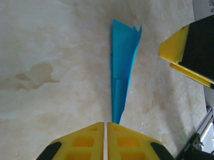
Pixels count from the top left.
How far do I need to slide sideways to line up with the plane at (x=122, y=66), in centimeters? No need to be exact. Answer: right: 3 centimeters
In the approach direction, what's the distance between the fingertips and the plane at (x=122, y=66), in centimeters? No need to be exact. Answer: 15 centimeters
